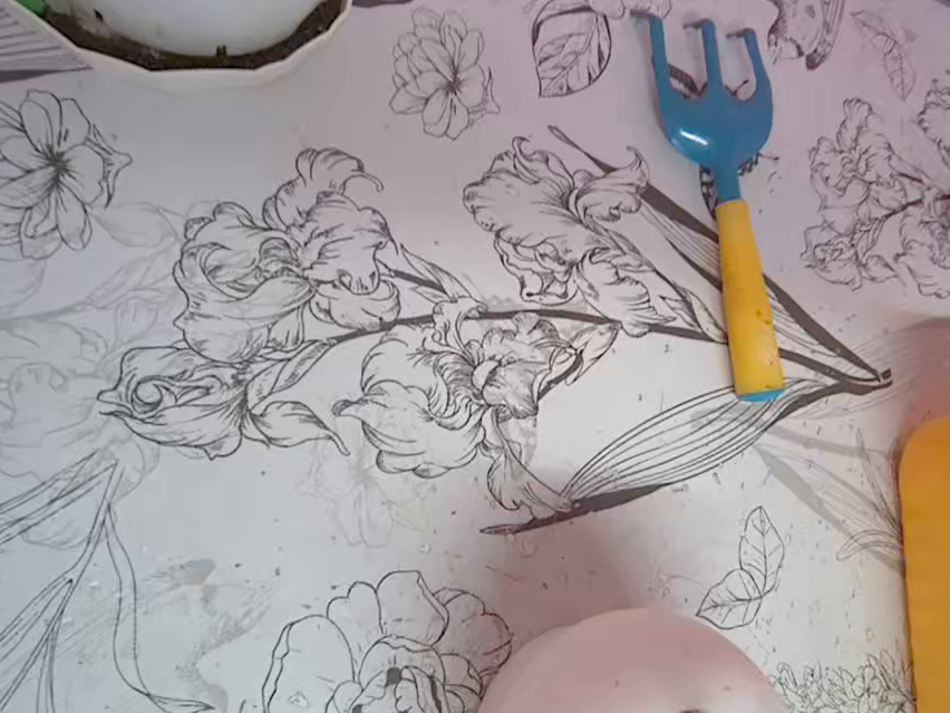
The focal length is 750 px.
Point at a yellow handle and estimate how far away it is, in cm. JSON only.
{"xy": [748, 317], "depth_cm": 39.5}
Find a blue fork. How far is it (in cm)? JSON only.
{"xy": [718, 126], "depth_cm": 41.5}
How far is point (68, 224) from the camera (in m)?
0.289
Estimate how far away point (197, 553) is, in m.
0.285
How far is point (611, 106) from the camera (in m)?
0.413
